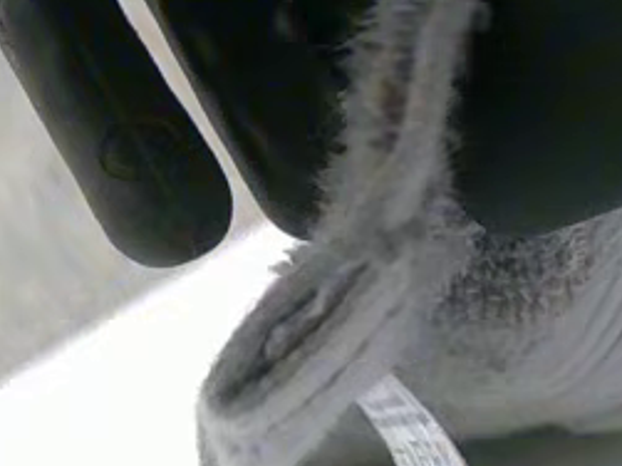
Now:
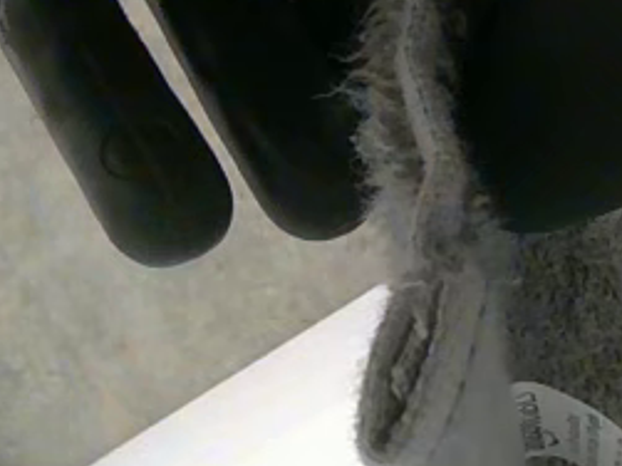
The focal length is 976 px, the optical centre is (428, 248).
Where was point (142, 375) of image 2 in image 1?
out of view
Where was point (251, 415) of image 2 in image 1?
out of view
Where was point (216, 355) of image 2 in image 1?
out of view
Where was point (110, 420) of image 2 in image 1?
out of view
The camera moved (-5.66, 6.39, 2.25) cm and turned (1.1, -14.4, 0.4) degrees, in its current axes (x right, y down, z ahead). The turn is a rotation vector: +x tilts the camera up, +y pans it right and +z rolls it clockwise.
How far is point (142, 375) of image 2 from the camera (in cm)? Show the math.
In image 1: out of view, so can't triangulate
Depth ≈ 65.6 cm
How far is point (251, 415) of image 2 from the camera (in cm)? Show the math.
In image 1: out of view, so can't triangulate
Depth ≈ 58.3 cm
